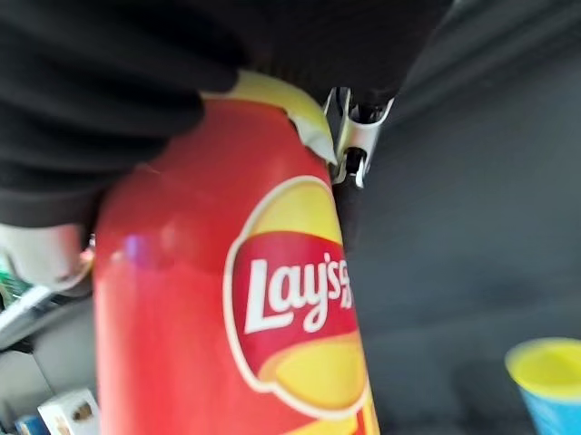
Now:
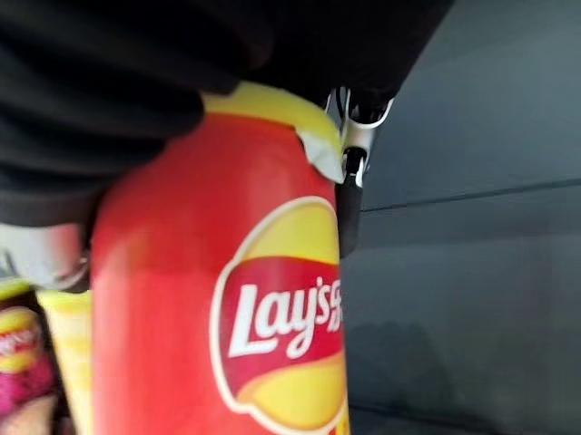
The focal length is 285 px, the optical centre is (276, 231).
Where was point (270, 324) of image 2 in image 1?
moved
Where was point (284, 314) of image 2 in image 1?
moved
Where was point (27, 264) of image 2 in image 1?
on the gripper
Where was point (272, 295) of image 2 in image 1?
moved
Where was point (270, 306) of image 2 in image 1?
moved
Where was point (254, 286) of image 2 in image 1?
moved
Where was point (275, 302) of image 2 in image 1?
moved
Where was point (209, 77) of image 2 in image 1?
on the gripper
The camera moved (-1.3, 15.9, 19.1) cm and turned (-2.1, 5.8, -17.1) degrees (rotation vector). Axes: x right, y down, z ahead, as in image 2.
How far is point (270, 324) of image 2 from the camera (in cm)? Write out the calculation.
In image 1: it moved, so can't triangulate
Depth by eye ~ 6.2 cm
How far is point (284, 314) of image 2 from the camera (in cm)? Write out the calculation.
In image 1: it moved, so can't triangulate
Depth by eye ~ 6.3 cm
